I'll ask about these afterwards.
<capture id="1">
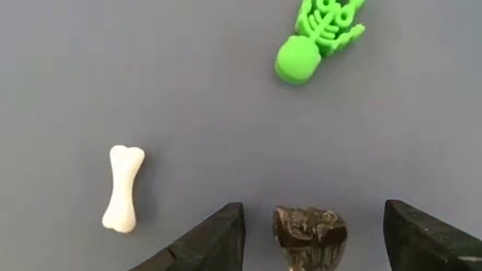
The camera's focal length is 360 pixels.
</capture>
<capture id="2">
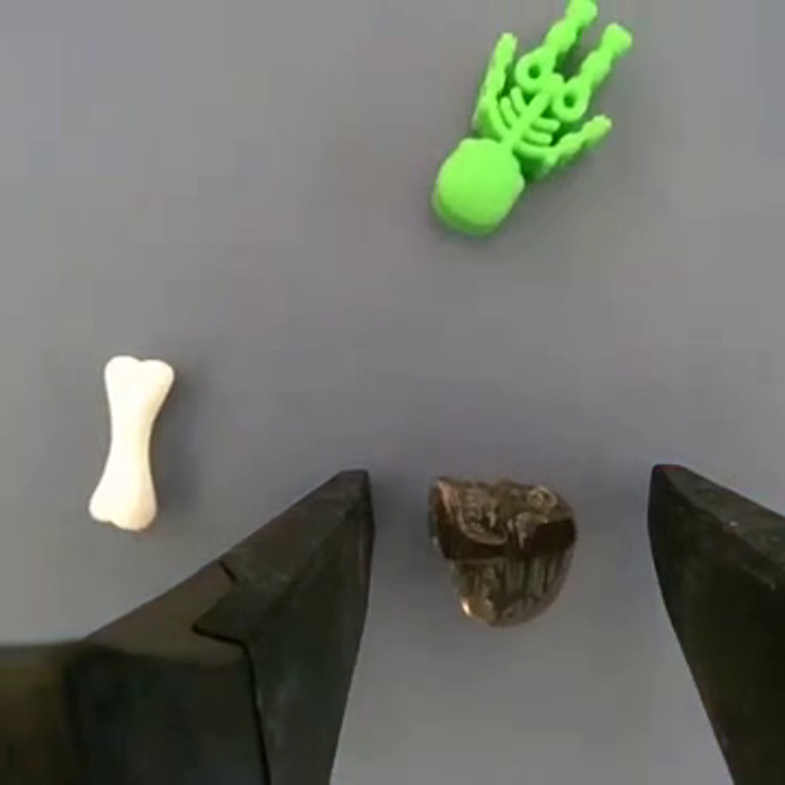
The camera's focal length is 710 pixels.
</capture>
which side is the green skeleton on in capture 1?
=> Right.
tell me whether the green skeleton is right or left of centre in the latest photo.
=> Right.
